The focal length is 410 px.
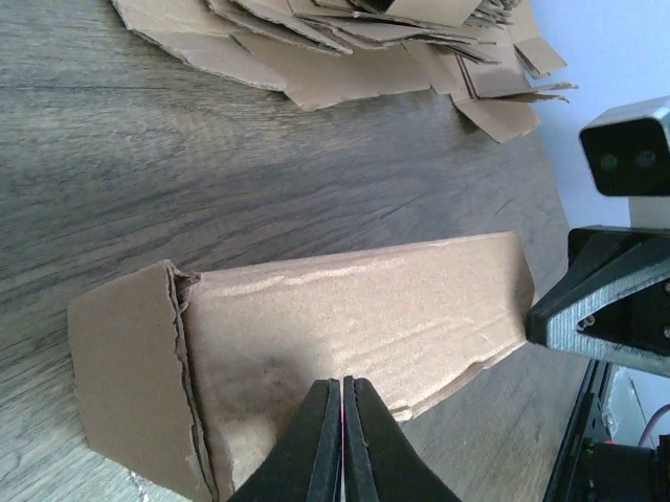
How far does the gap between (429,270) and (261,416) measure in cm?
7.9

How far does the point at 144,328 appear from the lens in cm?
9.5

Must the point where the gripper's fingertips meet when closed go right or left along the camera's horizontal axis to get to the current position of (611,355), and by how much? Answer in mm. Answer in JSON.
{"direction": "right", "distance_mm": 121}

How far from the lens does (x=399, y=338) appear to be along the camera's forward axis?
0.123 metres

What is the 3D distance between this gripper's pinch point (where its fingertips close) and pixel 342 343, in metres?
0.016

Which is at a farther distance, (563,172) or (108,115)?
(563,172)

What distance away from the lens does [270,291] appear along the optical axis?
95 mm

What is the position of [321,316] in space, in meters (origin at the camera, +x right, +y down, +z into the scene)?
(-0.004, 0.016, 0.104)

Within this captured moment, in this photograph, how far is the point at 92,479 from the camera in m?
0.139

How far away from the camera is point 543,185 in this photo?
558 mm

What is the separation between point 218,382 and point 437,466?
9.47 inches

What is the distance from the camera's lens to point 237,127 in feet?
0.698

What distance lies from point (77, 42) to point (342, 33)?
141mm

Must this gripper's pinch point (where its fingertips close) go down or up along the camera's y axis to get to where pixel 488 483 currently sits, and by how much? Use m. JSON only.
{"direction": "down", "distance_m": 0.142}

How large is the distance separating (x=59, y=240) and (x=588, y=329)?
0.775ft

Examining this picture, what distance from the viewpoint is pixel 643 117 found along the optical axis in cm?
18.4

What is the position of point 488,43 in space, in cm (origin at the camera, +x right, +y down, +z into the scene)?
(17.8, -25.2, 48.5)

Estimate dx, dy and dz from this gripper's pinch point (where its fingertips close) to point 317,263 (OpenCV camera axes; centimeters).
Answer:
(-0.6, -3.2, 1.3)

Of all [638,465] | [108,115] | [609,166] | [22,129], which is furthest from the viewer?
[638,465]

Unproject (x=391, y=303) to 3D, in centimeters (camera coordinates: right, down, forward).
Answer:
(1.6, 1.5, 12.4)

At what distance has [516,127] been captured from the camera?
17.05 inches

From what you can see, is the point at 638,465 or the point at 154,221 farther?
the point at 638,465

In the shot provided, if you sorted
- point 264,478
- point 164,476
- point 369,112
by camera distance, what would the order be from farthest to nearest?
point 369,112, point 164,476, point 264,478

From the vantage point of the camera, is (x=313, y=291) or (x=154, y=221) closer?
(x=313, y=291)

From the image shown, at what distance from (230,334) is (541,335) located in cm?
14.4

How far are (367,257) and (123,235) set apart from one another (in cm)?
10.3

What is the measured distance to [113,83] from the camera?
0.172 metres
